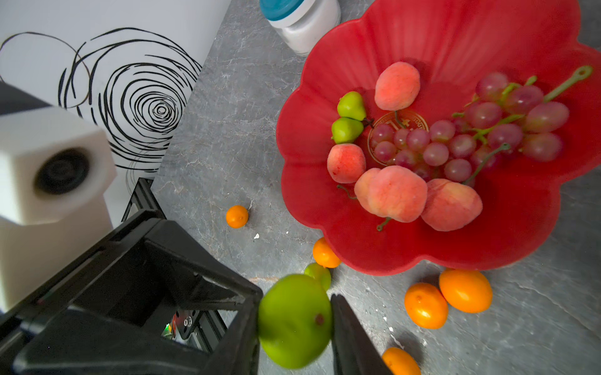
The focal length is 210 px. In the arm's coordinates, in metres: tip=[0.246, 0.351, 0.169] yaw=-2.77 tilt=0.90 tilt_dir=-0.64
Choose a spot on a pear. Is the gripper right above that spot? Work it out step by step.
Pear: at (293, 334)
Going straight down, the gripper lands at: (291, 305)
Error right in the picture ≈ 0.012 m
Error up in the picture ≈ -0.003 m
Picture right, in the arm's axes = (cos(yaw), sin(yaw)) = (cos(-2.77), sin(-2.77)) = (-0.932, -0.363)
Picture up, in the arm's axes = (-sin(yaw), cos(yaw)) = (0.363, -0.932)
Move = error right × picture right + error up × picture up = 0.012 × (-0.932, -0.363) + (-0.003) × (0.363, -0.932) = (-0.012, -0.002) m
Goal = tip + move = (0.246, 0.351) + (-0.012, -0.002) = (0.234, 0.349) m
Distance to move = √((-0.012)² + (-0.002)²) = 0.012 m
Lined up (within 0.02 m)? 0.012 < 0.02, so yes
